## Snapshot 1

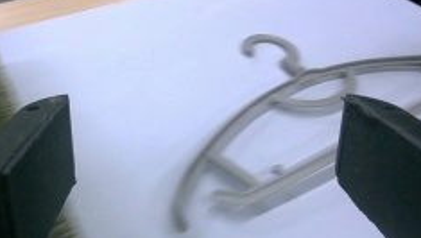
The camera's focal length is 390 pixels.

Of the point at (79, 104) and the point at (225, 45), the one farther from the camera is the point at (225, 45).
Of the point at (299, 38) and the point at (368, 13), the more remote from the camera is the point at (368, 13).
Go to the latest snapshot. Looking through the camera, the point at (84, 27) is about 44 centimeters away.
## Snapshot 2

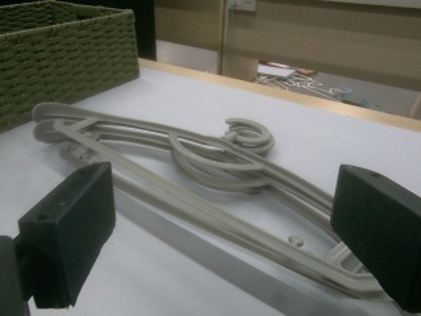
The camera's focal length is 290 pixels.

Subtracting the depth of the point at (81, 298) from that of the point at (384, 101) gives 181 centimeters.
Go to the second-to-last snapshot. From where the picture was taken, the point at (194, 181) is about 31 centimeters away.
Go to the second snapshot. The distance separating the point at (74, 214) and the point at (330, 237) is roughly 24 centimeters.
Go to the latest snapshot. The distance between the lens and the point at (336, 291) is 21 centimeters.
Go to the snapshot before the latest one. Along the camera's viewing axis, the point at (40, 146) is 8 centimeters out.
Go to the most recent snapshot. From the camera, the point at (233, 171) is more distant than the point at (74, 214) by 21 centimeters.
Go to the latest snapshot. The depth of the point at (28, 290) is 7 centimeters.
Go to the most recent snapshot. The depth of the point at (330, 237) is 25 centimeters.
